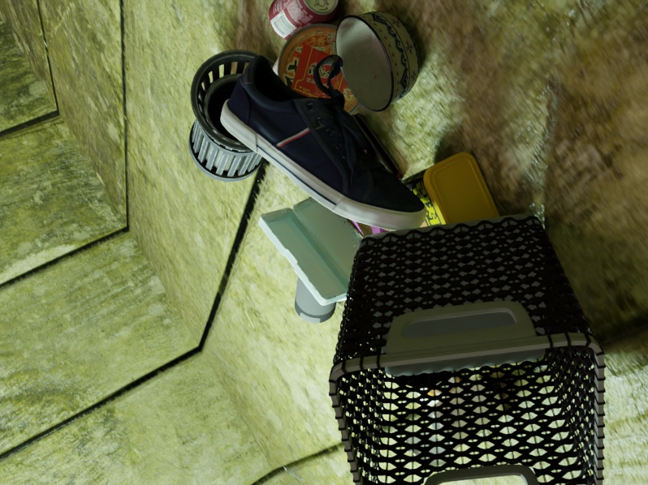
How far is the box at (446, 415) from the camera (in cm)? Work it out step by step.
Edges: (393, 421), (514, 421)
Real size ~ 18.3 cm
Size in pixels = 514 - 393 = 121 px
Focal length ~ 750 px
Depth = focal length * real size / size in pixels = 750 * 18.3 / 121 = 113.4 cm
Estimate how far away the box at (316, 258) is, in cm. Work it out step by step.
Edges: (275, 210), (344, 300)
Real size ~ 18.8 cm
Size in pixels = sqrt((344 - 275)**2 + (300 - 210)**2) = 113 px
Depth = focal length * real size / size in pixels = 750 * 18.8 / 113 = 124.8 cm
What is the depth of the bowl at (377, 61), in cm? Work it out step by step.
Edges: (377, 11), (377, 111)
Real size ~ 12.1 cm
Size in pixels = 111 - 11 = 100 px
Depth = focal length * real size / size in pixels = 750 * 12.1 / 100 = 90.8 cm
